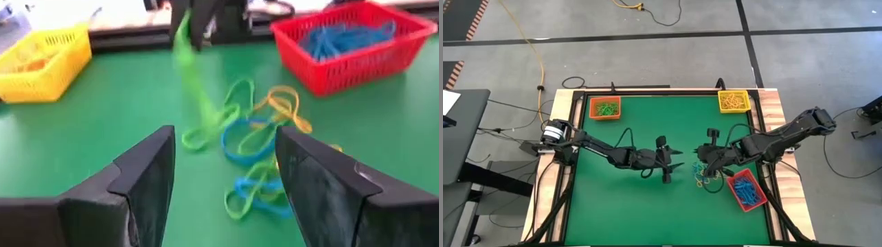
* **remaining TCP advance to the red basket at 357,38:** 10.3 inches
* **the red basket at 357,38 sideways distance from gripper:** 7.3 inches to the right
